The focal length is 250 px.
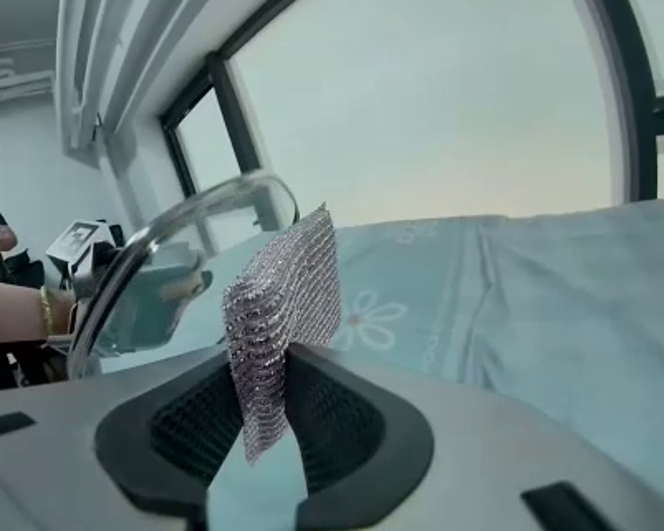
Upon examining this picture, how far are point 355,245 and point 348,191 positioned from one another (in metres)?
0.564

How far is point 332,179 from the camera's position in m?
1.165

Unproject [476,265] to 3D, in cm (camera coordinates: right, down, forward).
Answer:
(25.8, 0.6, 44.2)

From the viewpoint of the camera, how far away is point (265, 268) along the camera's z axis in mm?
96

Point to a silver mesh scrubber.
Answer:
(275, 306)

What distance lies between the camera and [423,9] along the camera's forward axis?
597 mm

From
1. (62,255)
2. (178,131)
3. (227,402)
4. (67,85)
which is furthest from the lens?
(178,131)

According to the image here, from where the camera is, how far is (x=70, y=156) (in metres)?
1.508

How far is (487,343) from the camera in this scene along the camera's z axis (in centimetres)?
28.7

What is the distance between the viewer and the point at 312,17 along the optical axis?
0.761m

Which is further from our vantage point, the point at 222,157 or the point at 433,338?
the point at 222,157

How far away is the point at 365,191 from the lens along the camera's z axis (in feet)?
3.643

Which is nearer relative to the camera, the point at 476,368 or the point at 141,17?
the point at 476,368

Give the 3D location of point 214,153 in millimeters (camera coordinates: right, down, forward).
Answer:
(-804, -785, 1499)

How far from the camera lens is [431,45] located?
665 millimetres

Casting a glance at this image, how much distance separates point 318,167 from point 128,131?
177.7 cm

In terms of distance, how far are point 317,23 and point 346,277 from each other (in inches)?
41.52

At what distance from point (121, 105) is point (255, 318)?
252.0cm
